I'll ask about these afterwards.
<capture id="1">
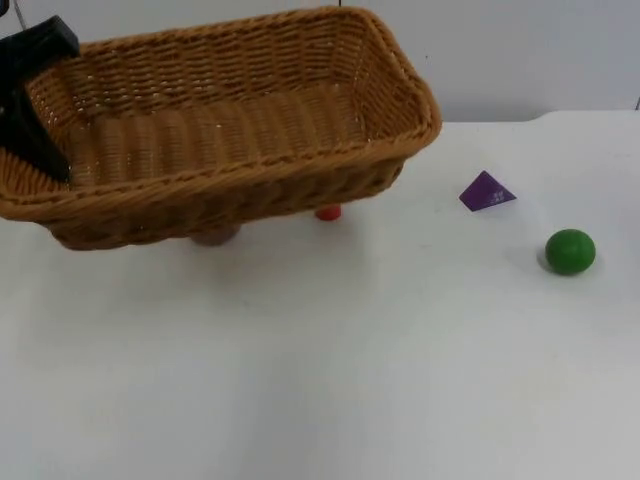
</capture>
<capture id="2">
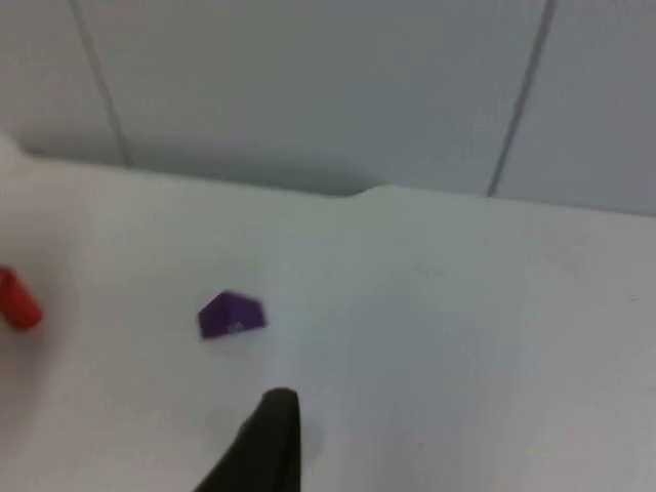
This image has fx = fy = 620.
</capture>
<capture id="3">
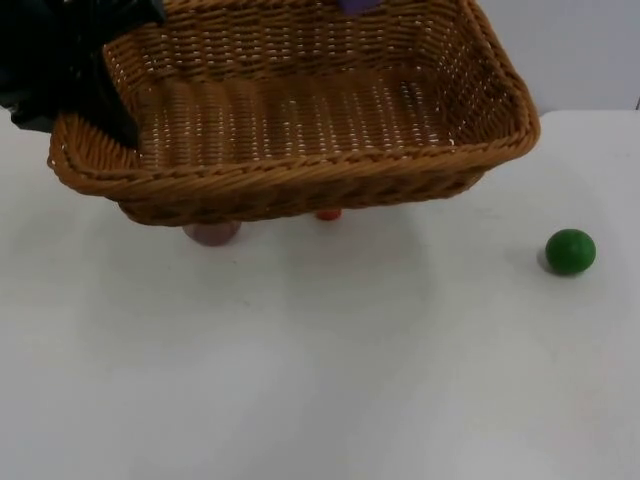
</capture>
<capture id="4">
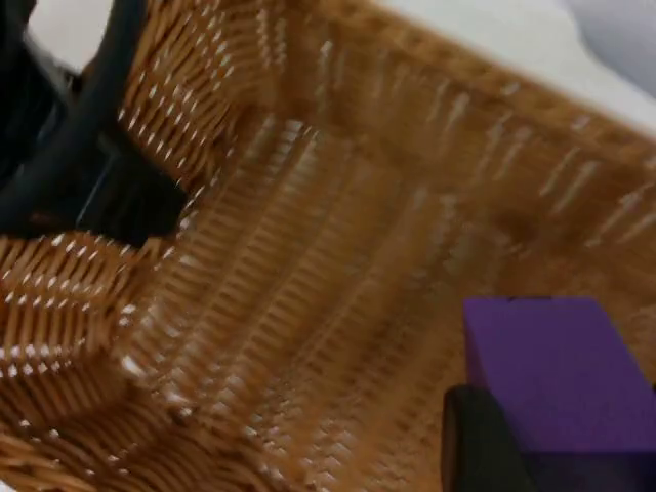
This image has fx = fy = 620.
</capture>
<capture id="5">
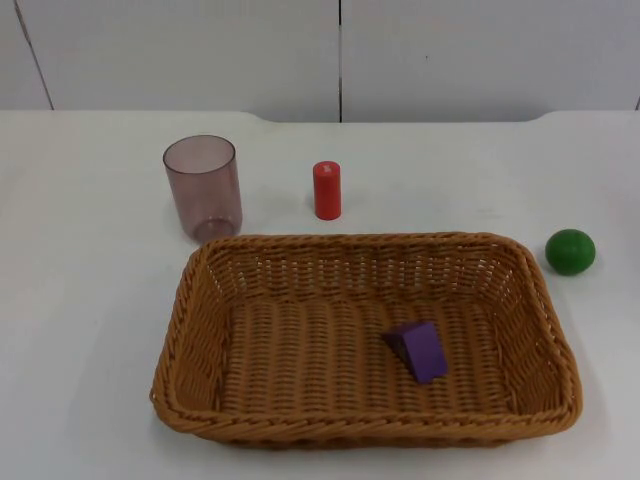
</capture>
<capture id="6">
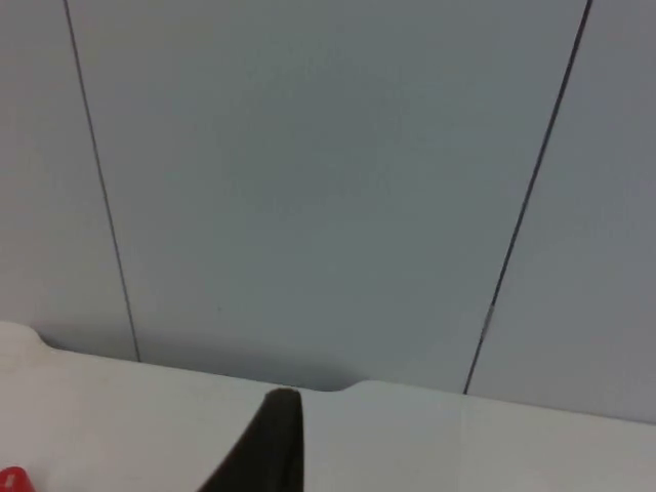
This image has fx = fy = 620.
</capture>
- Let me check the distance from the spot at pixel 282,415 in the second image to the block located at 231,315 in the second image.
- They're about 454 mm apart.
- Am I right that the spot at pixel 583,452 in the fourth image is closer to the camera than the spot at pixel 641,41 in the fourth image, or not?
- yes
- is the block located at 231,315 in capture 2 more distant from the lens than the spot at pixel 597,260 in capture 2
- no
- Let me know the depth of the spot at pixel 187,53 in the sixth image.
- The spot at pixel 187,53 in the sixth image sits about 521 mm away.
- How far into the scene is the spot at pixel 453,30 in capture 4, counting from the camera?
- 556 mm from the camera.
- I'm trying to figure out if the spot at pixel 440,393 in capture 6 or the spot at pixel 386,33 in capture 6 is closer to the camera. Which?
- I'd say the spot at pixel 386,33 in capture 6.
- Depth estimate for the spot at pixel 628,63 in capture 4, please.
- Depth: 521 mm.
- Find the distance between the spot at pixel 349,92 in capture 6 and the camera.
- 519 mm.
